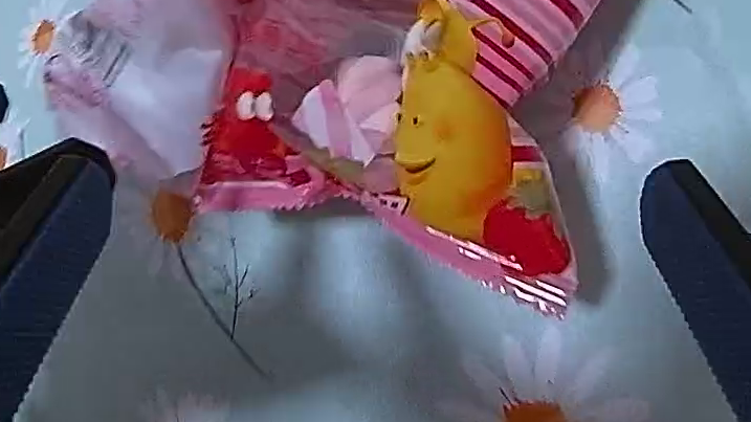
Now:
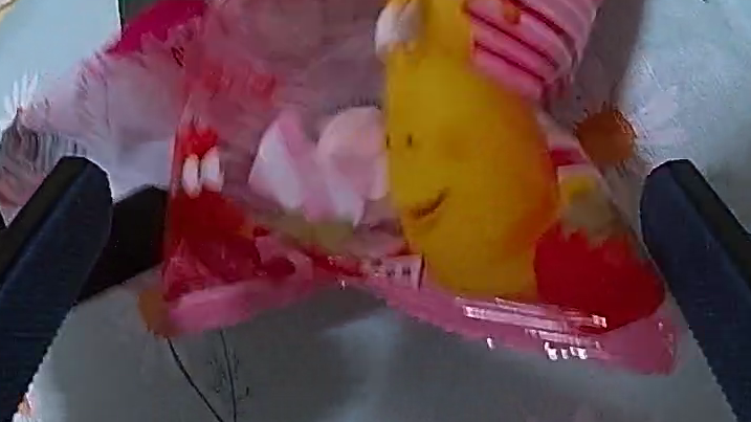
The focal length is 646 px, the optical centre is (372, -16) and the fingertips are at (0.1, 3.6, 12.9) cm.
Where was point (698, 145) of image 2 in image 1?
[668, 126]
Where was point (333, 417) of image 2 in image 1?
[327, 320]
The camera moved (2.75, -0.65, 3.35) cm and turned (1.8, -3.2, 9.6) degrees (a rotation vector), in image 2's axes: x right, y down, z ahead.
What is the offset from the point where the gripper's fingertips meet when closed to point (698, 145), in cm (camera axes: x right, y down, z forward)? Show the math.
In image 1: (668, 126)
Lens distortion: too large to triangulate
Depth ~ 14.0 cm
Right of the camera ~ 8.0 cm
Down from the camera ~ 3.9 cm
From the fingertips = (right, down, depth) - fingertips = (8.0, 3.9, 14.0) - (0.1, 3.6, 12.9) = (7.9, 0.3, 1.1) cm
Would the fingertips close on that exact spot? no
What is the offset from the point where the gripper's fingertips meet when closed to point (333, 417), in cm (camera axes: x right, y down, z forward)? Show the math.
In image 1: (327, 320)
Lens distortion: too large to triangulate
Depth ~ 15.3 cm
Right of the camera ~ -1.1 cm
Down from the camera ~ 12.3 cm
From the fingertips = (right, down, depth) - fingertips = (-1.1, 12.3, 15.3) - (0.1, 3.6, 12.9) = (-1.2, 8.7, 2.4) cm
Would the fingertips close on that exact spot? no
